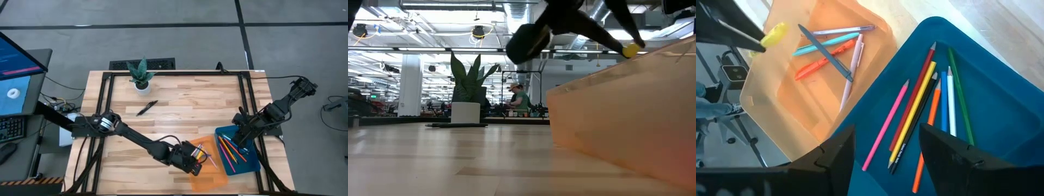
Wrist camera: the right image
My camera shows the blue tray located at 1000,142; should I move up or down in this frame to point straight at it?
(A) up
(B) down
B
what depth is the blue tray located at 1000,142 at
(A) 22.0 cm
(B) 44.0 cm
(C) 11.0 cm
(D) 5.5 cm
A
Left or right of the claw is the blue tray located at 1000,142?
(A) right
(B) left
A
